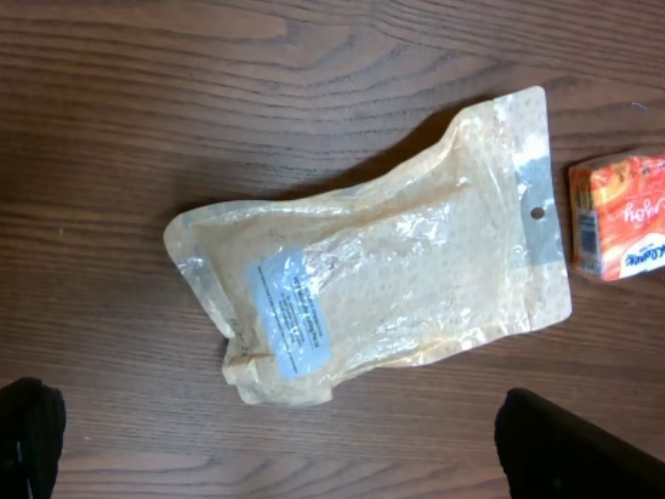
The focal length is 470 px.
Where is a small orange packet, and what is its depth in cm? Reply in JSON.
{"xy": [621, 183], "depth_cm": 28.0}
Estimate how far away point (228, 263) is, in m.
0.256
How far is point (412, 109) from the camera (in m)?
0.281
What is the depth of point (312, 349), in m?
0.267
